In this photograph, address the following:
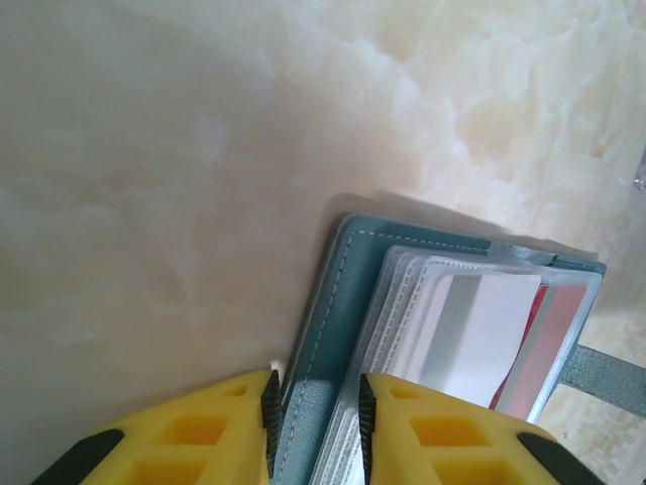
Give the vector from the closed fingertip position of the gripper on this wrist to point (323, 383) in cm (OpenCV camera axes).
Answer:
(0.1, -0.2, 0.0)

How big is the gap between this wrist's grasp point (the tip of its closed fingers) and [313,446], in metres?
0.017

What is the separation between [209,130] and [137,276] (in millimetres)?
27

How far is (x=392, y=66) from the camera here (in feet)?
0.267

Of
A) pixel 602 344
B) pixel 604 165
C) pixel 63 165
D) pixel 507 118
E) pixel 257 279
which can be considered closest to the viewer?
pixel 63 165

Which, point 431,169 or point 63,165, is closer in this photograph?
point 63,165

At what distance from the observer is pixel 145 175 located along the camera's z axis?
0.205 ft

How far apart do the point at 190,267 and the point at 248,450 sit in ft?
0.106

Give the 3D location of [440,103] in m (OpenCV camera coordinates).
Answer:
(0.029, -0.033, 0.092)

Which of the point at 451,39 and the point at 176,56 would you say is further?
the point at 451,39

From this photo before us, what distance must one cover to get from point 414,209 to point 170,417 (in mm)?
71

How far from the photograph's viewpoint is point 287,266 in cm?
8.4

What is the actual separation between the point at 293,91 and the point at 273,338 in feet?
0.170

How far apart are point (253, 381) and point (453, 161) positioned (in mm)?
72

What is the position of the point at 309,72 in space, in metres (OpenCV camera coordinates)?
(-0.001, -0.031, 0.072)

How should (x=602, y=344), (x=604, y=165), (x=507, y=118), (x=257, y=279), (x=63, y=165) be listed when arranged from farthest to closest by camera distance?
(x=602, y=344)
(x=604, y=165)
(x=507, y=118)
(x=257, y=279)
(x=63, y=165)

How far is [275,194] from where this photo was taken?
0.076 metres

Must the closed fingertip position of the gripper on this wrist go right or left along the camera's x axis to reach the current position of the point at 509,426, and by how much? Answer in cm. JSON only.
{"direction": "right", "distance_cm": 3.1}

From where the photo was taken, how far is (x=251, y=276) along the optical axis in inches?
3.14

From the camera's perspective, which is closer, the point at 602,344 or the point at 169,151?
the point at 169,151

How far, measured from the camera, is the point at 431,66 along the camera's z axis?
3.43 inches

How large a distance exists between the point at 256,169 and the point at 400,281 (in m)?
0.039

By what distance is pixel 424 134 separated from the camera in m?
0.093

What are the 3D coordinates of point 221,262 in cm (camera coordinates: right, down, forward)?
(-1.8, 0.3, 7.5)

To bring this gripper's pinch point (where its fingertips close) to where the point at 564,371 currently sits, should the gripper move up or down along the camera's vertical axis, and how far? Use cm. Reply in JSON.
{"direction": "down", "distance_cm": 2.5}

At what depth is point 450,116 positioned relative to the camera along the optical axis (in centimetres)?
9.6

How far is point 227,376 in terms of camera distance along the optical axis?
8.5cm
